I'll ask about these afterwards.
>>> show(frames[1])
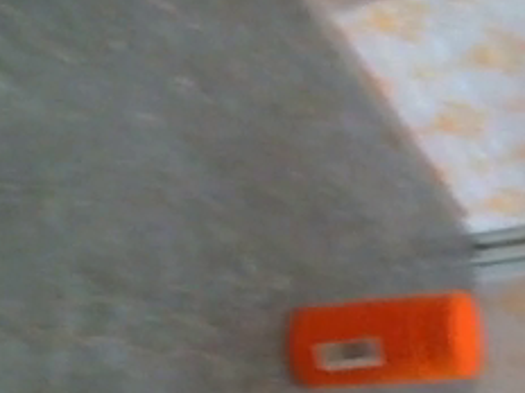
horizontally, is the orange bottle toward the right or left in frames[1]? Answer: right
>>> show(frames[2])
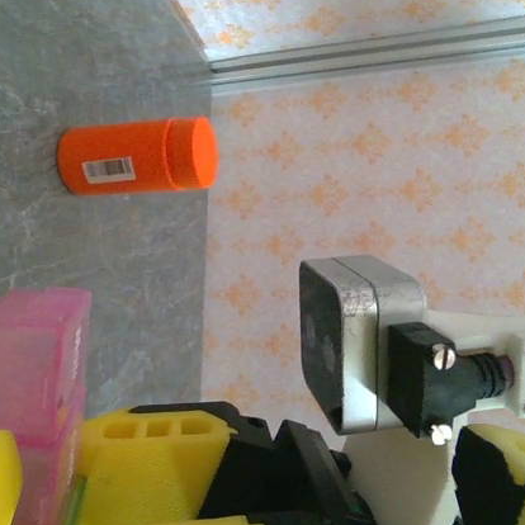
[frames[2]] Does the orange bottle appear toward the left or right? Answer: left
